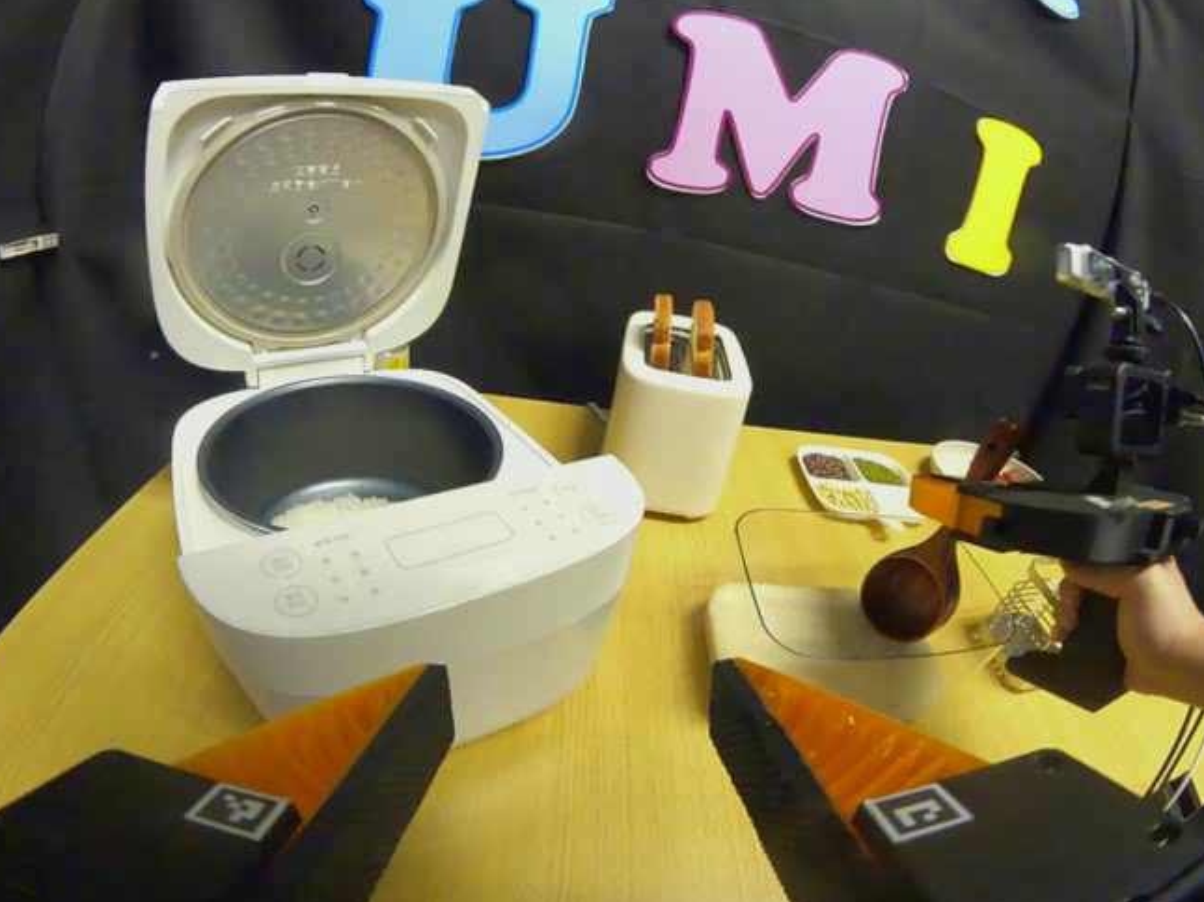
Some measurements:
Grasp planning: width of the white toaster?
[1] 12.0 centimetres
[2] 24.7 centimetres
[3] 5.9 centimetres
1

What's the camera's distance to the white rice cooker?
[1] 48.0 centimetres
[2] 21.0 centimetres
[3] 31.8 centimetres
2

